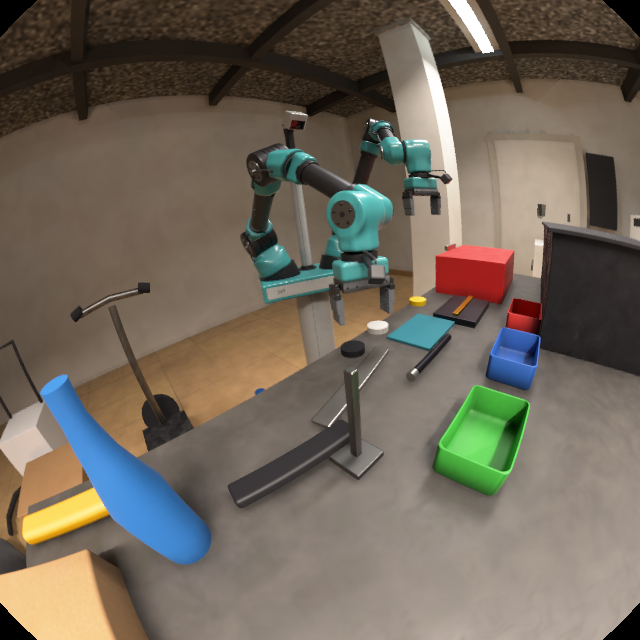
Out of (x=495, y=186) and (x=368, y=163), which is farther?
(x=495, y=186)

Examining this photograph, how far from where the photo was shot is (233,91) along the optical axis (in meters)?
2.204

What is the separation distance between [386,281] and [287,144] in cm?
94.3

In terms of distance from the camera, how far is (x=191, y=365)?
7.091ft

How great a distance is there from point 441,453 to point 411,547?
10.6cm

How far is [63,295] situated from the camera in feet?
5.512

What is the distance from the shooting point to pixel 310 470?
281 mm

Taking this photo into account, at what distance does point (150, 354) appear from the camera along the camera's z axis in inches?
97.47

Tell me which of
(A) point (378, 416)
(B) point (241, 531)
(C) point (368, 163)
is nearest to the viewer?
(B) point (241, 531)

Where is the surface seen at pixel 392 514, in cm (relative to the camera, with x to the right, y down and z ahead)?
(7.6, 20.4, 20.9)

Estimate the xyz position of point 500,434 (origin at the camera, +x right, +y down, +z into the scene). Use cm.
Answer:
(24.5, 15.5, 26.5)

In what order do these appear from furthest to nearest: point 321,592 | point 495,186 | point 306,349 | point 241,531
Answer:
point 495,186, point 306,349, point 241,531, point 321,592

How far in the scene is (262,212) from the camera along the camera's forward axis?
0.832 meters

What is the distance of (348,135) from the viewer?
12.486ft

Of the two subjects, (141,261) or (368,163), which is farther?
(141,261)

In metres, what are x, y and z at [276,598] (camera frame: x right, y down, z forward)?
(-0.039, 0.252, 0.131)

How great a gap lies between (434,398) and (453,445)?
10.2 centimetres

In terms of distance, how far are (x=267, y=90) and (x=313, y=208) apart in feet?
6.351

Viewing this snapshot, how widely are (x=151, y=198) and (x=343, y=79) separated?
268.1cm

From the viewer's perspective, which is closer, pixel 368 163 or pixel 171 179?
pixel 368 163

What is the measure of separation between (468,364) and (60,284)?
318.1cm

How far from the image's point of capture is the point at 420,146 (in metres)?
0.581

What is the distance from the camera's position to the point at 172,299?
8.481 ft
